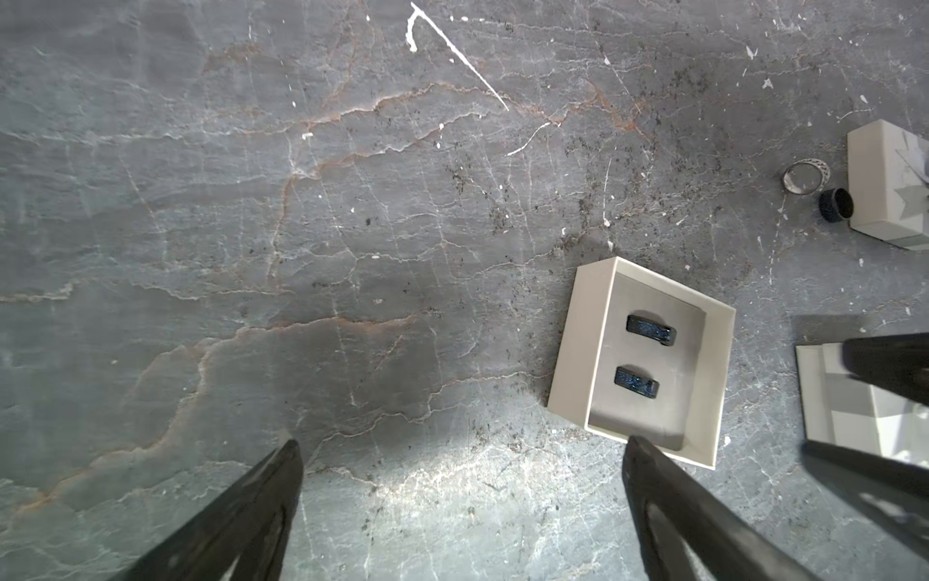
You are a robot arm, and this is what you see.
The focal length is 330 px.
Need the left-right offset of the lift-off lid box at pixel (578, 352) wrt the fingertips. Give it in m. Right: 0.055 metres
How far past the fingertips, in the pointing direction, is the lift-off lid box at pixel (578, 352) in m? 0.062 metres
